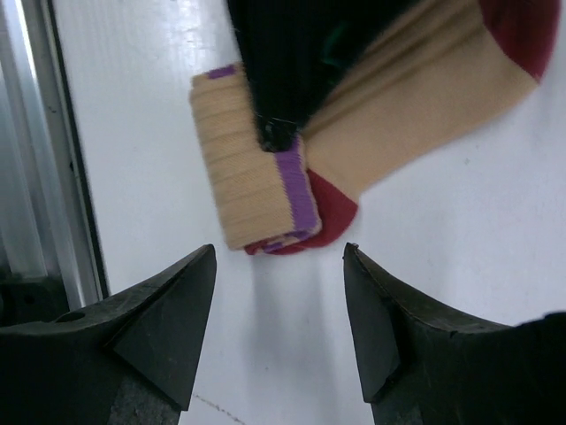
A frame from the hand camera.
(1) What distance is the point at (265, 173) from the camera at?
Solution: I'd estimate 16.5 cm.
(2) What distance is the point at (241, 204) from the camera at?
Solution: I'd estimate 16.7 cm.
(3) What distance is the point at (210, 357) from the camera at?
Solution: I'd estimate 22.3 cm.
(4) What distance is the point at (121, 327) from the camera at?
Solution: I'd estimate 7.0 cm.
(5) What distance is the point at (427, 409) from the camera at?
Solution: I'd estimate 6.4 cm.
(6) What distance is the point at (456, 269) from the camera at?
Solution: I'd estimate 21.2 cm.
